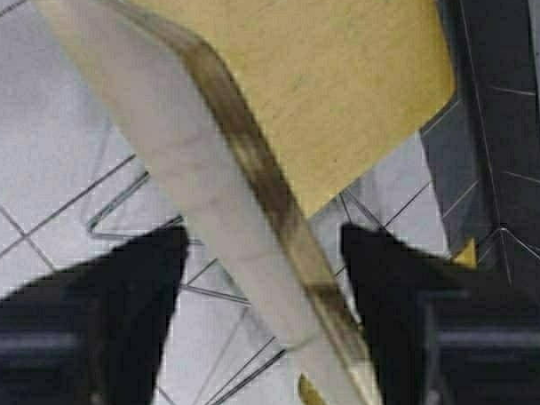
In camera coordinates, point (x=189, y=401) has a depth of 108.4 cm.
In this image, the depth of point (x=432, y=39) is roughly 69.3 cm.
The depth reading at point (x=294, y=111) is 60.2 cm.
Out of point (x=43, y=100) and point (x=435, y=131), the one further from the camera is point (x=435, y=131).
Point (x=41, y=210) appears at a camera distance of 81.6 cm.
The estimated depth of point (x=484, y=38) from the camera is 125.2 cm.
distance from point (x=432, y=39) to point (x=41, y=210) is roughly 56.1 cm
